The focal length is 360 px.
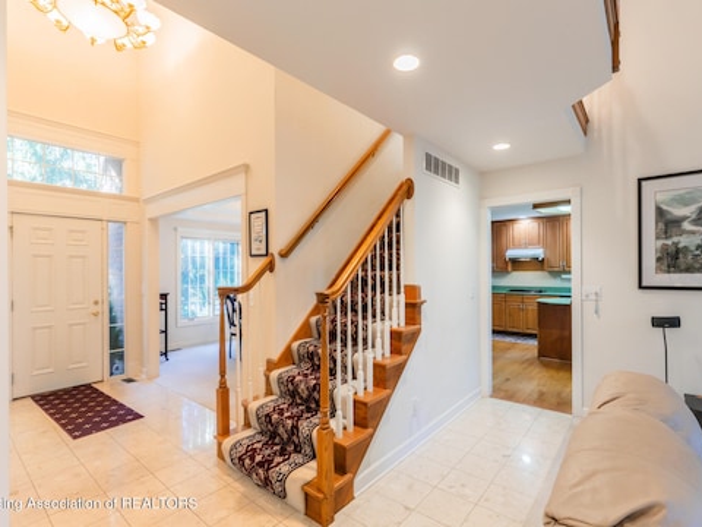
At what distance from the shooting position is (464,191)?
3.67m

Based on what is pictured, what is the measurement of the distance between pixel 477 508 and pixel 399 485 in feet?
1.57

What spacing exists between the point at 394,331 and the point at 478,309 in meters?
1.73

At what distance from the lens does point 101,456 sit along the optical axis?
268cm

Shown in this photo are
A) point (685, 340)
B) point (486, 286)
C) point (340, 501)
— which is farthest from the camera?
point (486, 286)

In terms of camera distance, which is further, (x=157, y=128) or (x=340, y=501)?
(x=157, y=128)

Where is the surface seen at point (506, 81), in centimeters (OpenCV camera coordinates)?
(91, -106, 208)

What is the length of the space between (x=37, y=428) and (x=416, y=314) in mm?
3516

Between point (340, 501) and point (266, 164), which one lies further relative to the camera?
point (266, 164)

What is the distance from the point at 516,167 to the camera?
3.80 meters

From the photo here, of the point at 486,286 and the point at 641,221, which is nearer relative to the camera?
the point at 641,221

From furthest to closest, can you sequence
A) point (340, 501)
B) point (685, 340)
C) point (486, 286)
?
1. point (486, 286)
2. point (685, 340)
3. point (340, 501)

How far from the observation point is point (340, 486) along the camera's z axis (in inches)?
80.7

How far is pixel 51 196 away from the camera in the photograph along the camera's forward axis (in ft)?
13.5

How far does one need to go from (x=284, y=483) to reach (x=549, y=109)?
295 centimetres

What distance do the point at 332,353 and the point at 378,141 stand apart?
2.39 m

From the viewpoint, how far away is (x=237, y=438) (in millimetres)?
2553

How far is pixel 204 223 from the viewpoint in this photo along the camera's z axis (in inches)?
261

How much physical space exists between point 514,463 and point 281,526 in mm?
1702

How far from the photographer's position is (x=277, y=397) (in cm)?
276

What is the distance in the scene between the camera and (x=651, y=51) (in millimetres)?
3040

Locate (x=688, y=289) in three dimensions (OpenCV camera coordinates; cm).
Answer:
(274, 21, 293)

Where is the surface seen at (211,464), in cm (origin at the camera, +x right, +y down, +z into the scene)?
(-101, 145, 256)
